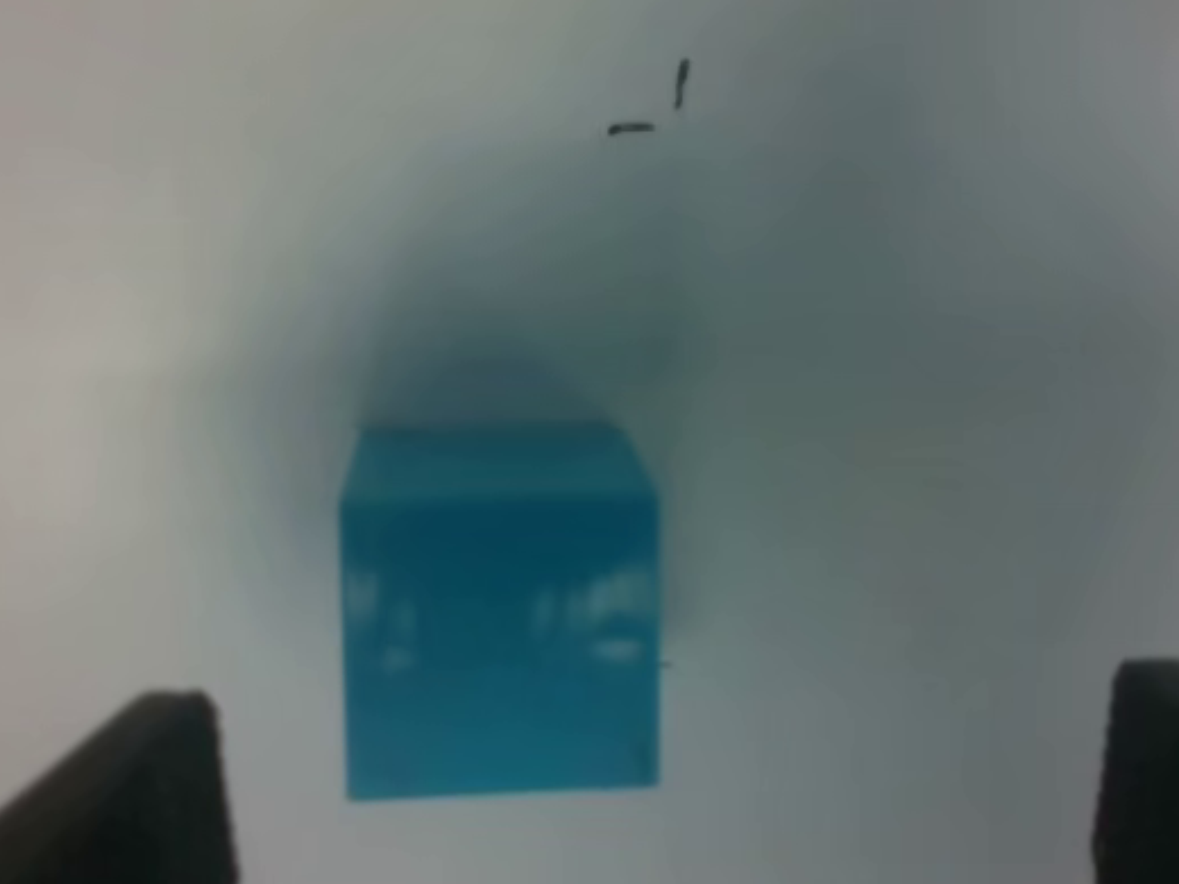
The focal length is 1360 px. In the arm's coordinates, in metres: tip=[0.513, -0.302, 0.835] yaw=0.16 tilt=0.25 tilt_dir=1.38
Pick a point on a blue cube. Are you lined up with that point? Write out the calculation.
Blue cube: pixel (502, 608)
Where the gripper would land: (595, 579)
Offset right in the image ≈ -0.012 m
Offset up in the image ≈ -0.003 m
Image right, in the arm's axes = (cos(yaw), sin(yaw)) = (cos(0.16), sin(0.16)) = (0.987, 0.159)
Image up, in the arm's axes = (-sin(yaw), cos(yaw)) = (-0.159, 0.987)
Move = offset right × image right + offset up × image up = -0.012 × (0.987, 0.159) + (-0.003) × (-0.159, 0.987) = (-0.011, -0.005) m
Target = tip + move = (0.513, -0.302) + (-0.011, -0.005) = (0.502, -0.307) m
Length of the move = √((-0.011)² + (-0.005)²) = 0.012 m
Lined up (within 0.02 m)? 0.012 < 0.02, so yes
